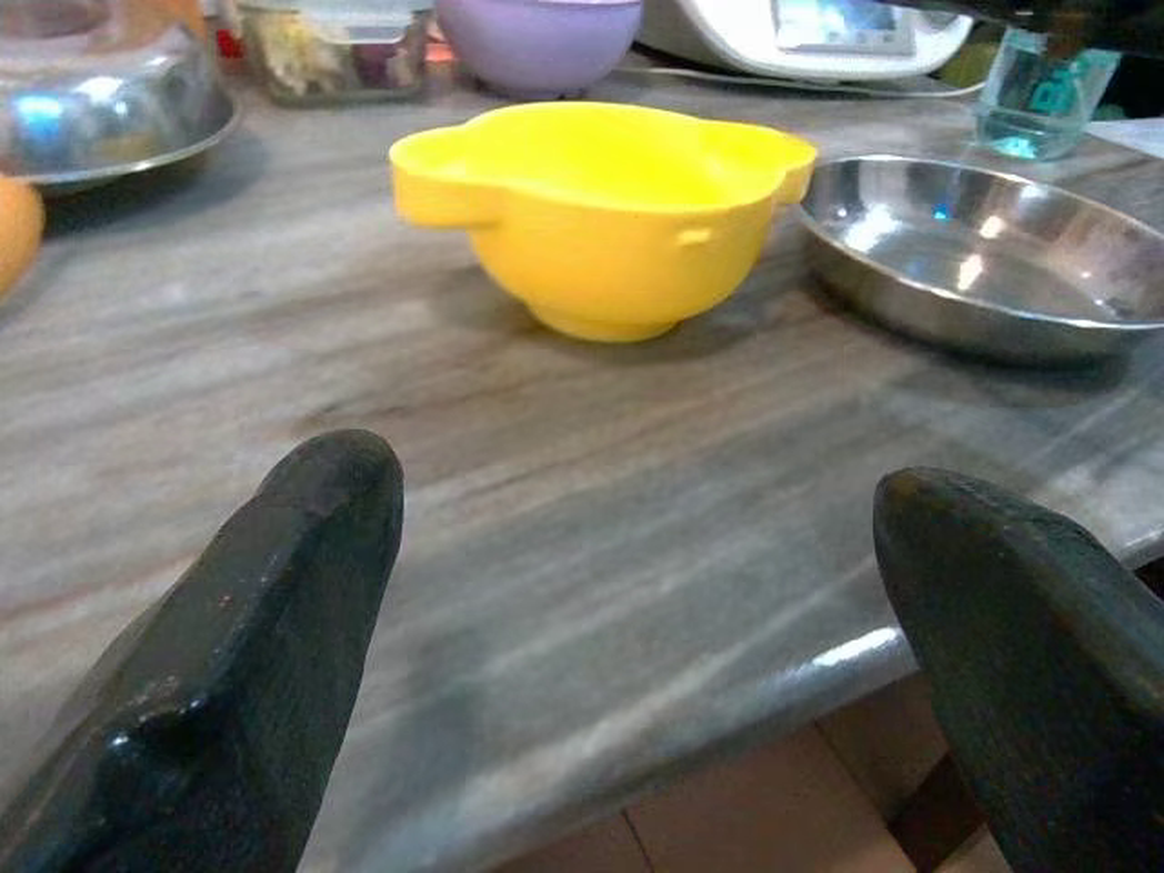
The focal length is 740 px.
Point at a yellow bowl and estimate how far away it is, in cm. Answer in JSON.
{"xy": [621, 217], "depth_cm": 20.1}
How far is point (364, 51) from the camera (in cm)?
42.4
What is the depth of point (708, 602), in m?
0.17
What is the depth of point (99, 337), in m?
0.23
